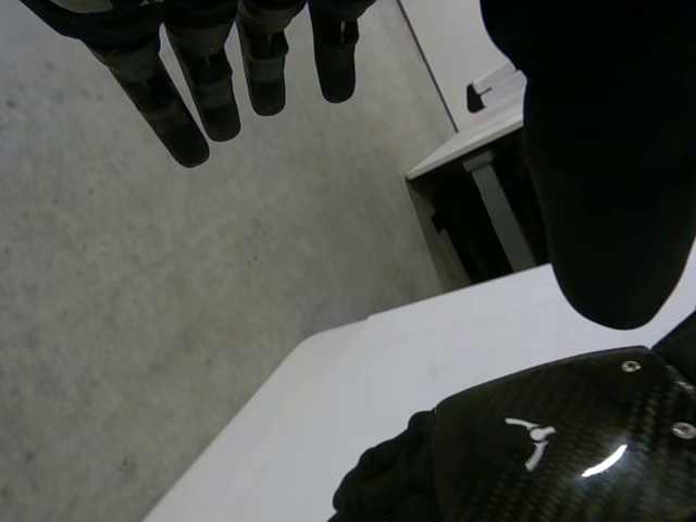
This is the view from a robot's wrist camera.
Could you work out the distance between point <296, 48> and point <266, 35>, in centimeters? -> About 122.2cm.
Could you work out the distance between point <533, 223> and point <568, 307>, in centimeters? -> About 108.1cm.
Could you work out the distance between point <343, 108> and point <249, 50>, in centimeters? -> About 128.4cm.
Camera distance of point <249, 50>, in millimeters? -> Its depth is about 174mm.
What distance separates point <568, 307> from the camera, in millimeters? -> It's about 541mm away.
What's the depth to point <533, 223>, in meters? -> Estimated at 1.530m.
